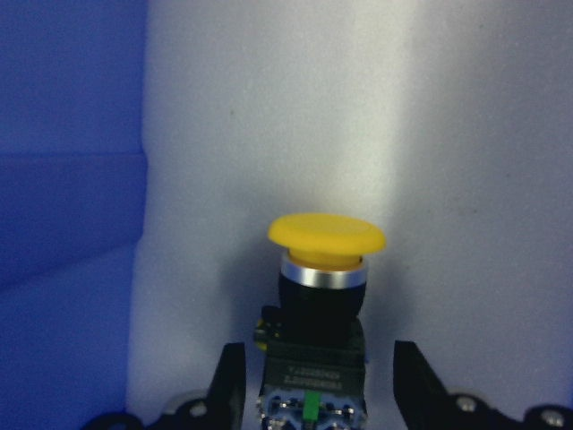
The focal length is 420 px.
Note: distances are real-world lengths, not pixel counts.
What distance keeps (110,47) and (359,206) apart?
9.9 centimetres

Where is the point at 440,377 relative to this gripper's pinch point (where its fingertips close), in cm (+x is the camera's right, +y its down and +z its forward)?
(4.8, 0.5, 0.1)

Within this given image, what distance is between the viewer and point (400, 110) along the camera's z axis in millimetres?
149

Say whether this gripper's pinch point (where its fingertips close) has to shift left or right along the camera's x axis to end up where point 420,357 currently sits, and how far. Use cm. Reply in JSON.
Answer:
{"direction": "right", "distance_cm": 3.2}

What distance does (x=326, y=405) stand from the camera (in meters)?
0.13

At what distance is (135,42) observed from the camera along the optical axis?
144mm

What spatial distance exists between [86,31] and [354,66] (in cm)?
8.7

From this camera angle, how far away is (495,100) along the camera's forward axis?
146mm

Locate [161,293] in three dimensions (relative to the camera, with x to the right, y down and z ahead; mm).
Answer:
(-50, 31, 166)

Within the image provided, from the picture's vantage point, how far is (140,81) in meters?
0.15

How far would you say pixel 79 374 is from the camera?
0.437 feet

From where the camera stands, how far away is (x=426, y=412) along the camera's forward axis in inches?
4.57

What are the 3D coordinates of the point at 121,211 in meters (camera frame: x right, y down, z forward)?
(-0.057, -0.002, 0.143)

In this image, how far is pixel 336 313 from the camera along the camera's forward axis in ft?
0.43

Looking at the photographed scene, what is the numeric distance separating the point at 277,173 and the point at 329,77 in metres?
0.04

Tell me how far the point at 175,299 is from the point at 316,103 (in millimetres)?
94

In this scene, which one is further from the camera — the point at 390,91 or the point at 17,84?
the point at 390,91

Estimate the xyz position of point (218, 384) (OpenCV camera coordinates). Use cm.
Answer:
(-2.1, 5.1, 12.5)

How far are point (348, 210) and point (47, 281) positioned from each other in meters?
0.10

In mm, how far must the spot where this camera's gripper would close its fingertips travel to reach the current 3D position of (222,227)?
65

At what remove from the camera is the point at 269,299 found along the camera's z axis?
163mm

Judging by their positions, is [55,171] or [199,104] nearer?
[55,171]

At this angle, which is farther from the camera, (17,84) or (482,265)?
(482,265)

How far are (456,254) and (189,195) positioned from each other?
0.10m
